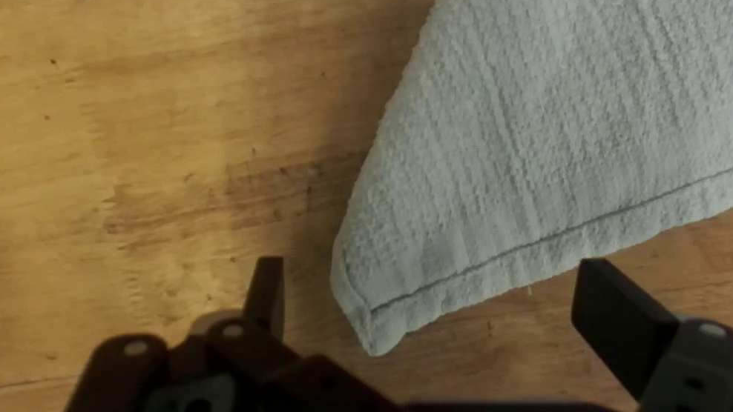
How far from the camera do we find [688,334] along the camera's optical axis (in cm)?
11.9

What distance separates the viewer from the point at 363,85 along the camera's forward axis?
18.6 cm

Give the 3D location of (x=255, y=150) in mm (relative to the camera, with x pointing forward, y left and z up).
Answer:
(192, 40, 20)

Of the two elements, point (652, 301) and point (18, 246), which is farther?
point (18, 246)

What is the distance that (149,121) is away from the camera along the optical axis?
18.9cm

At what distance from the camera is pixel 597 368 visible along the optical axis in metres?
0.213

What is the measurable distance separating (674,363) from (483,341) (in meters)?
0.112

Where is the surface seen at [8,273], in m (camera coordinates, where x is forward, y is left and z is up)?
(0.203, 0.139, -0.026)

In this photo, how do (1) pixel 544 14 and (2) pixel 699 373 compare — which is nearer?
(2) pixel 699 373

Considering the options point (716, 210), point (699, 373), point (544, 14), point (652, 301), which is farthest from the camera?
point (716, 210)

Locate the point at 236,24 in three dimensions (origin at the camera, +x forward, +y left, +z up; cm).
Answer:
(18.1, 4.4, 6.1)

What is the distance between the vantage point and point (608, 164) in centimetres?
18.6

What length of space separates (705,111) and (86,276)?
225 mm

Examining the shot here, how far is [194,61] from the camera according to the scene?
7.22 inches

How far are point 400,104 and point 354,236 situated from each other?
0.046m

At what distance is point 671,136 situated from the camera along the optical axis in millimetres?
184

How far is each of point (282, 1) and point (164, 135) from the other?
0.205 ft

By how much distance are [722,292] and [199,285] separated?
19.2cm

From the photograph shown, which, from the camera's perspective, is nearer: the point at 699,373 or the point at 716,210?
the point at 699,373

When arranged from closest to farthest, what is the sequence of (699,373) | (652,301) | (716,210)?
(699,373) < (652,301) < (716,210)

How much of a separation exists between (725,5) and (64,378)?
27.1 centimetres

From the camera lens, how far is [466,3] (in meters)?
0.166

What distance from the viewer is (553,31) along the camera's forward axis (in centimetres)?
17.4
